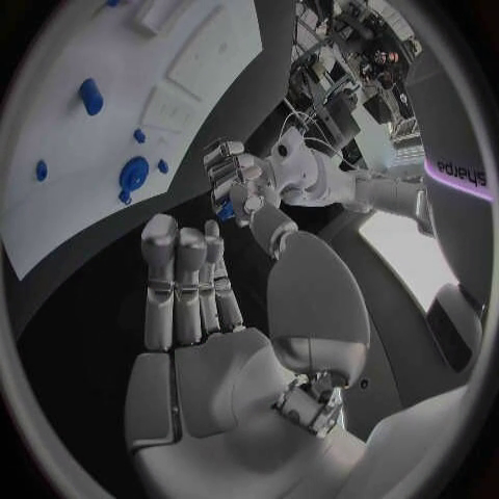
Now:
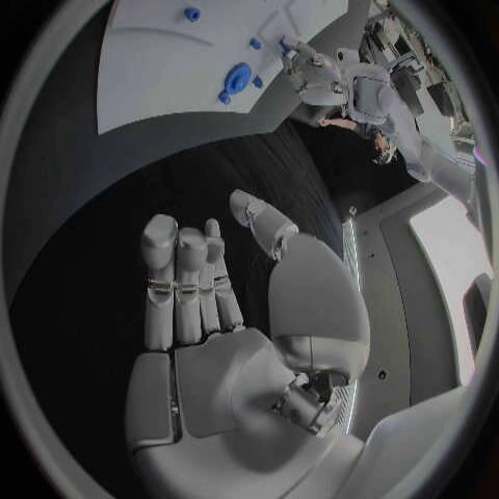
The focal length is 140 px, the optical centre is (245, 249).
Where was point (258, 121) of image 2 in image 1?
[183, 190]
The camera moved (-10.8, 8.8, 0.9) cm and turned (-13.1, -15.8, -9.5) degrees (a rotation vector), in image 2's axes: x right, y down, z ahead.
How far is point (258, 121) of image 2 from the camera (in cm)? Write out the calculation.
In image 1: (183, 190)
Lens distortion: too large to triangulate
Estimated depth ~ 45.2 cm
